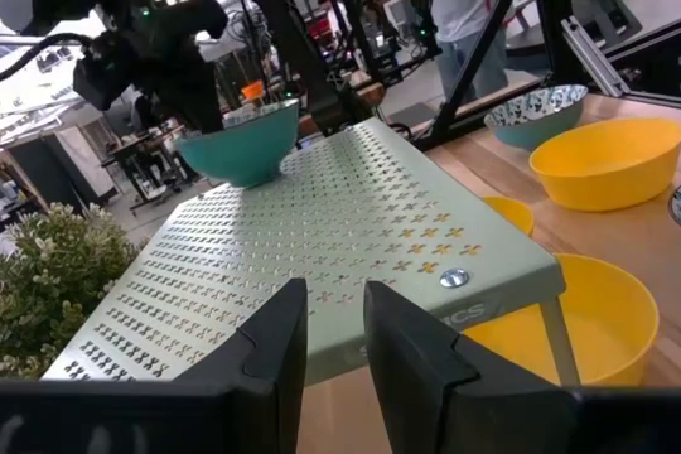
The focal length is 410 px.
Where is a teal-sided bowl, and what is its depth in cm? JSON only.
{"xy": [241, 141], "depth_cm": 30.9}
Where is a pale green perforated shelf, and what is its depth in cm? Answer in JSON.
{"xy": [315, 240], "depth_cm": 18.5}
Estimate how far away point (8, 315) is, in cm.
30.1
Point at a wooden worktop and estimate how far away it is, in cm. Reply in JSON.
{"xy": [656, 254], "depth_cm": 29.1}
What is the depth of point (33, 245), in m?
0.339
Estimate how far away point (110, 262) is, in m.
0.361
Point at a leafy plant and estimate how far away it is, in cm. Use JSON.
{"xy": [14, 284], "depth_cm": 31.2}
